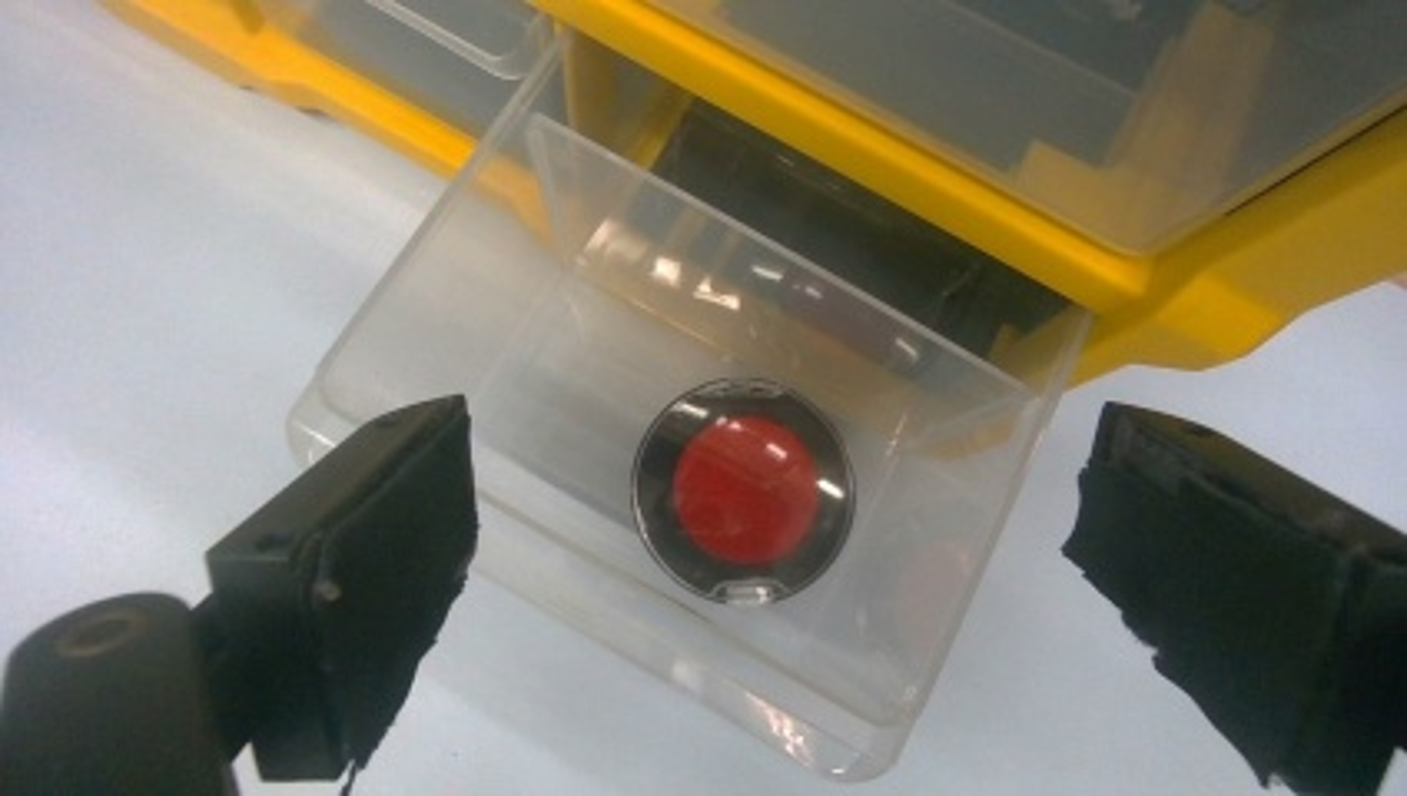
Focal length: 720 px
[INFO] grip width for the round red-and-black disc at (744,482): 5.9 centimetres
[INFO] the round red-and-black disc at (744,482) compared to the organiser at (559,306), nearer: the round red-and-black disc
